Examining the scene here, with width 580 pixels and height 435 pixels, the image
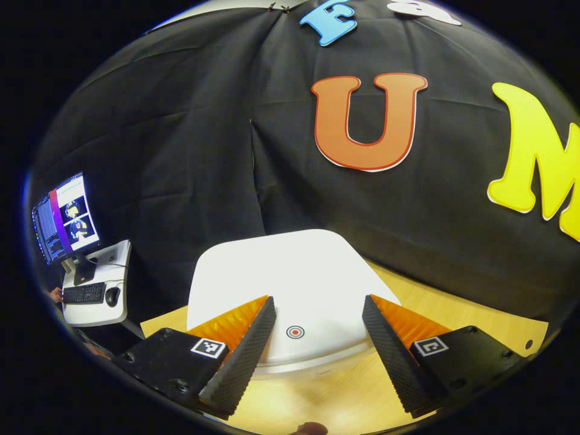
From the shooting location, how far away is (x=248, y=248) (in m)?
0.238

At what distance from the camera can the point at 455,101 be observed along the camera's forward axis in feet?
0.618

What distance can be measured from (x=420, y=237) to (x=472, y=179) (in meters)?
0.184

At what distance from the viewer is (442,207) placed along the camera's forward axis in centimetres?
28.7

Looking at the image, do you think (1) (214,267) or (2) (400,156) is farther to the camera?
(2) (400,156)

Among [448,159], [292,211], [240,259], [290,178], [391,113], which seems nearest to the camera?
[240,259]

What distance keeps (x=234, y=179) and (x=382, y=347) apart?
72.4cm

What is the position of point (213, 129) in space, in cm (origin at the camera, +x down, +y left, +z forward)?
(-35.8, 29.1, 59.9)

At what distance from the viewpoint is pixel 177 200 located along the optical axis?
66.5 cm

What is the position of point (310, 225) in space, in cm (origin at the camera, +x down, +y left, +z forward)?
(3.0, -6.6, 63.2)

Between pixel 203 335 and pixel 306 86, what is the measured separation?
0.629 m

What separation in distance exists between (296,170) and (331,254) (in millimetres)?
413

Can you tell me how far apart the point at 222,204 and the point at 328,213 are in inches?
16.75

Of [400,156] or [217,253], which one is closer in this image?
[217,253]

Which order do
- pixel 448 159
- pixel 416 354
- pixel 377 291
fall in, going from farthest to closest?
pixel 448 159 → pixel 377 291 → pixel 416 354

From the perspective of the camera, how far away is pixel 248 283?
0.181 metres

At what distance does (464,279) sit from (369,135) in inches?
17.52

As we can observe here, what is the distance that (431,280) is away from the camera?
380mm

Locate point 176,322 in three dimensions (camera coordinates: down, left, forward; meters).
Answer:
(0.282, 0.295, 0.348)

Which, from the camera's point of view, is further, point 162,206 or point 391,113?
point 162,206

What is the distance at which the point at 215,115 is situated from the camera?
0.577 meters

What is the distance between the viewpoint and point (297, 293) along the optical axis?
0.166 metres

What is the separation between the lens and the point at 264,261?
213mm
